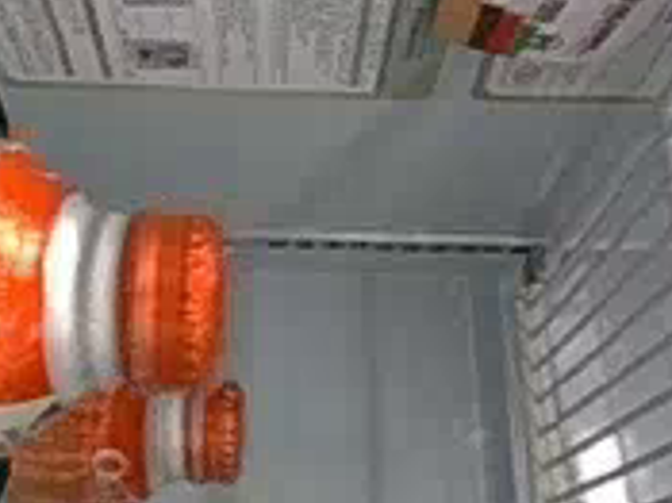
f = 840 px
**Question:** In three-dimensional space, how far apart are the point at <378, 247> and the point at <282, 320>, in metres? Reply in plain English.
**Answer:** The Euclidean distance from the point at <378, 247> to the point at <282, 320> measures 0.067 metres.

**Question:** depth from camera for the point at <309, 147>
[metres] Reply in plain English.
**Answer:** The camera depth at the point at <309, 147> is 0.359 metres.

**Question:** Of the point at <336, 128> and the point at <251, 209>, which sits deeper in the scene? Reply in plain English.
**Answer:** Ranking the point at <336, 128> and the point at <251, 209> by depth, the farther comes out as the point at <251, 209>.

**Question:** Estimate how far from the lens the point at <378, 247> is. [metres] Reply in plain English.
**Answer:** The camera depth at the point at <378, 247> is 0.447 metres.

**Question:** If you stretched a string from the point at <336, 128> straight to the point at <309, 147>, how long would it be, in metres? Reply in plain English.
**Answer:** The vector from the point at <336, 128> to the point at <309, 147> has a length of 0.018 metres.

